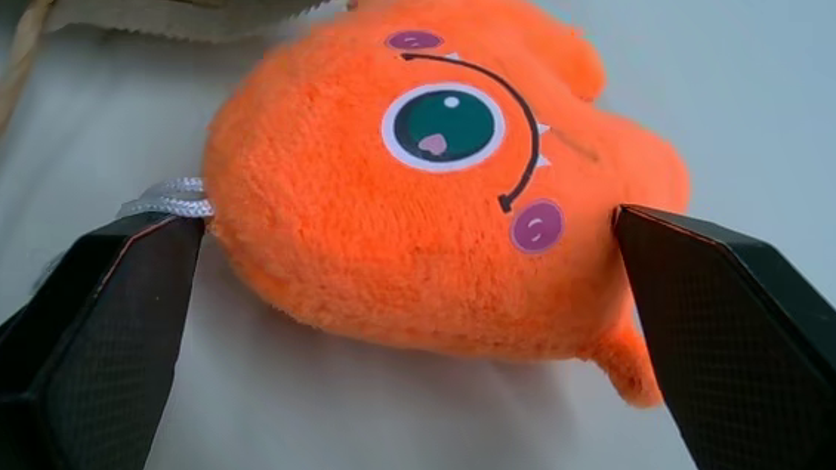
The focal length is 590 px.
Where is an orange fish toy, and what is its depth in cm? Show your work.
Pixel: (426, 194)
Endpoints: (218, 113), (614, 208)
Apparent span = √((614 - 218)² + (208 - 113)²) = 407 px
Physical span ≈ 7.2 cm
Distance from the camera = focal length × physical span / apparent span = 590 × 7.2 / 407 = 10.4 cm
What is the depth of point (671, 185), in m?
0.121
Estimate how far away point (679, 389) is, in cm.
8.0
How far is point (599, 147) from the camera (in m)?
0.109
